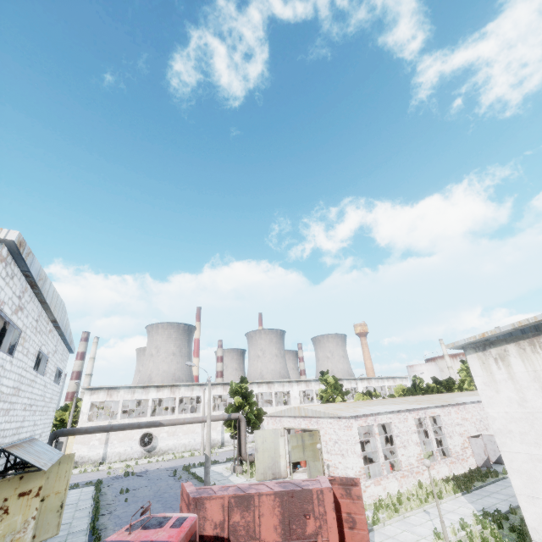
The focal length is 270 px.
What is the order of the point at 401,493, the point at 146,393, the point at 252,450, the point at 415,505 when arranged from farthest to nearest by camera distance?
the point at 146,393 > the point at 252,450 > the point at 401,493 > the point at 415,505

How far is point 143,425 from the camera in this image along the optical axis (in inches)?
989

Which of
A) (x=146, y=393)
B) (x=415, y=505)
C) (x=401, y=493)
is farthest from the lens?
(x=146, y=393)

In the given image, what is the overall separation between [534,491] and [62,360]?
87.6 ft

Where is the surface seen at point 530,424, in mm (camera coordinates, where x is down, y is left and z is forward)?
(5707, -9638, 10062)

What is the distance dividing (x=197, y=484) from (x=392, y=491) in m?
16.6

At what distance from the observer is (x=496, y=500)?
1639cm

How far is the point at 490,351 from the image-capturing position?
11.5 m

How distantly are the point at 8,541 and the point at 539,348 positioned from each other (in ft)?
71.6

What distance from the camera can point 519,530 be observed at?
12.0 m

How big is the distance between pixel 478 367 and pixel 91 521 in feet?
81.8

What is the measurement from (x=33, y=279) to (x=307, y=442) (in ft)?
67.3

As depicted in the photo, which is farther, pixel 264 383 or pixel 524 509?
pixel 264 383

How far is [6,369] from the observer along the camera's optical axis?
386 inches

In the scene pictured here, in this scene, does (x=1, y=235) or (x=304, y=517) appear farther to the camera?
(x=304, y=517)

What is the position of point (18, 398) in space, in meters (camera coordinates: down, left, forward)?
(5.47, 10.85, 11.63)

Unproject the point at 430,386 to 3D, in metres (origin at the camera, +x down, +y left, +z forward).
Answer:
(22.09, -30.50, 51.78)

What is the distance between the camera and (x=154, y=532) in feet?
25.7

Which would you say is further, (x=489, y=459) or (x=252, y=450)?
(x=252, y=450)

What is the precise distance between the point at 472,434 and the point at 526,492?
18.7m

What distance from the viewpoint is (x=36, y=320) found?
12312 millimetres

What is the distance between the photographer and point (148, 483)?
25938mm

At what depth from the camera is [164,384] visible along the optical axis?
4403cm
